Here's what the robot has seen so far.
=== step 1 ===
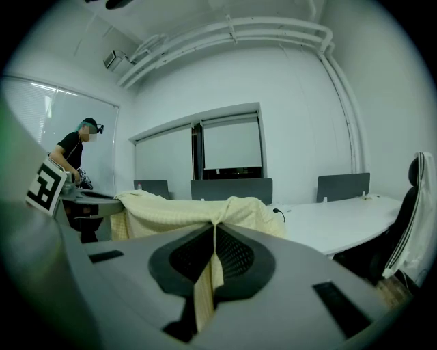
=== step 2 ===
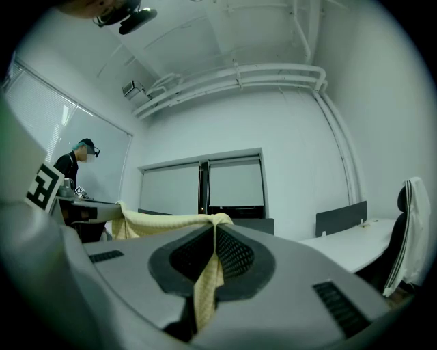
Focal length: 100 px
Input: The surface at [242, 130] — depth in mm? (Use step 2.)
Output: ~1257 millimeters.
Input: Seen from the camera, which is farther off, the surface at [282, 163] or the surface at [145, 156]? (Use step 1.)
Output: The surface at [145, 156].
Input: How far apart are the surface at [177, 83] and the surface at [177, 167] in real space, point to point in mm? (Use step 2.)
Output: ~1547 millimeters.
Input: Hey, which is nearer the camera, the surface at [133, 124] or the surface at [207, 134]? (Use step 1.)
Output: The surface at [207, 134].
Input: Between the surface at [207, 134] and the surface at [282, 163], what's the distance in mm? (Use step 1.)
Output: ~908 millimeters.
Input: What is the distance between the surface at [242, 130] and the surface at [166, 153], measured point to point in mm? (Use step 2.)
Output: ~1210 millimeters.
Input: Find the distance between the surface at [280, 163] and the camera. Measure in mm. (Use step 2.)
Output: ~1019 millimeters.
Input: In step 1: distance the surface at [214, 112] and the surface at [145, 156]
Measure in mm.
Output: ~1339 millimeters.
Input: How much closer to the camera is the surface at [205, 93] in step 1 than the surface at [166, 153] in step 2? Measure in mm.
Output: 499 millimeters.
